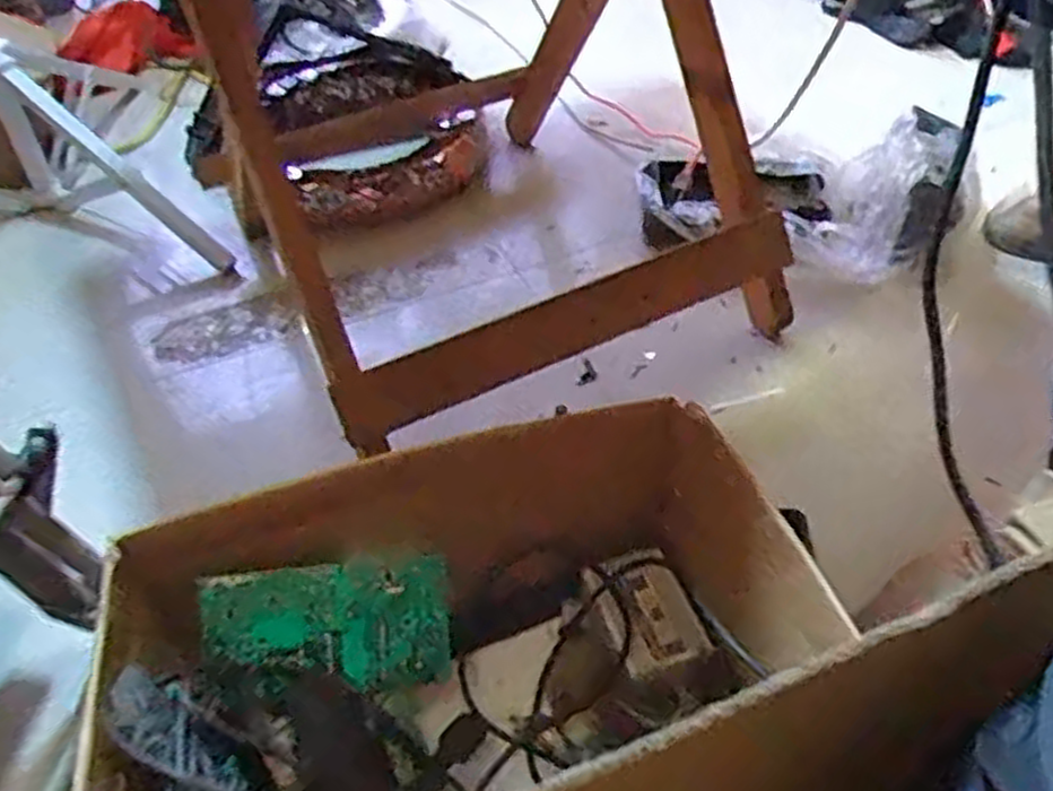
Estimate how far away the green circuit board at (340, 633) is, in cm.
57.5
